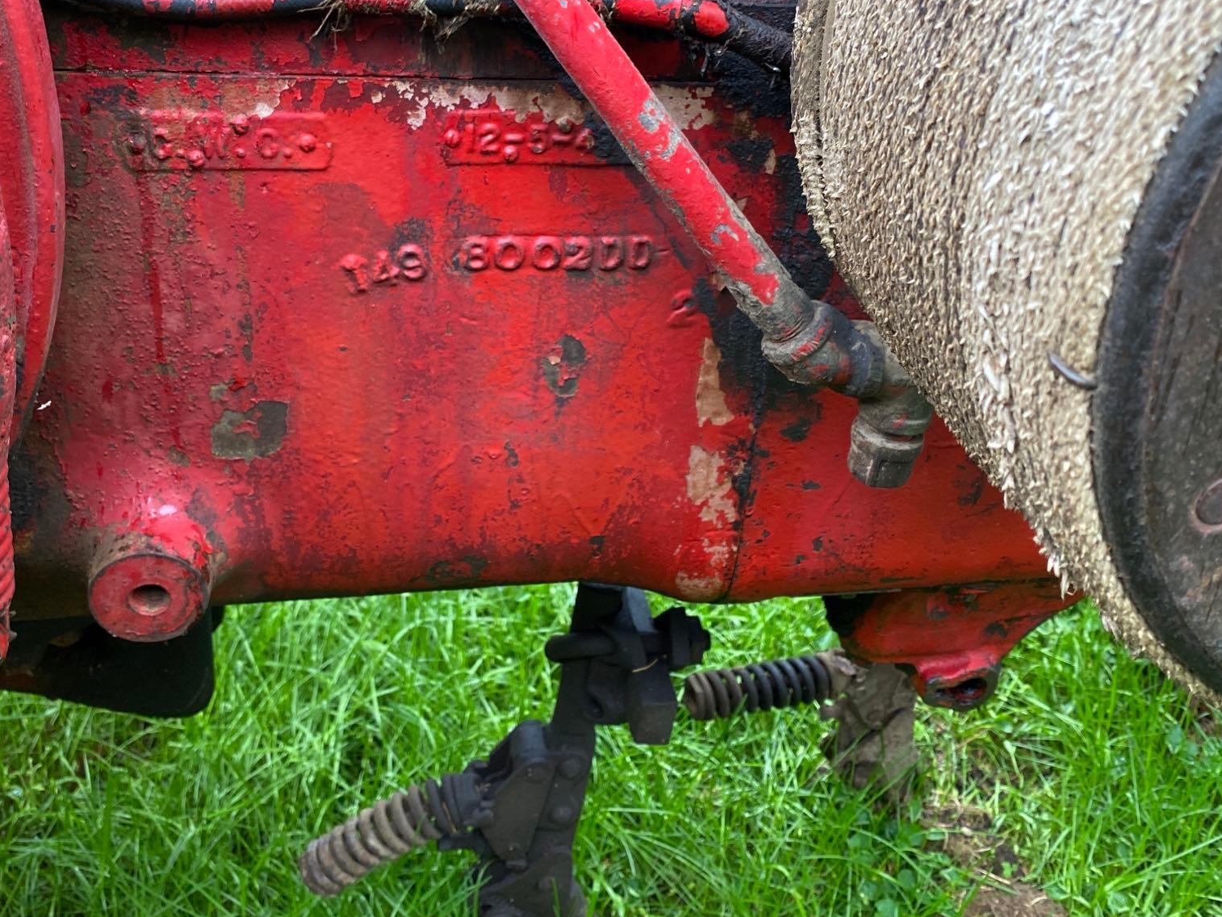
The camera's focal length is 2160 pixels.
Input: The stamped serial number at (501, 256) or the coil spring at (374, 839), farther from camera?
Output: coil spring
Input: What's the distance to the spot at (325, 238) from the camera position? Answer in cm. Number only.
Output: 109.1
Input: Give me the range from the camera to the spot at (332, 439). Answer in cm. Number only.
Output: 113.2
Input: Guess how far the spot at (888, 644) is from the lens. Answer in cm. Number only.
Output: 139.7
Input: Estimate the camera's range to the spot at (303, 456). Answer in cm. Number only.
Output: 113.3
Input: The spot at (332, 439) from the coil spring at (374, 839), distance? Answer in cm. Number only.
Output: 45.3
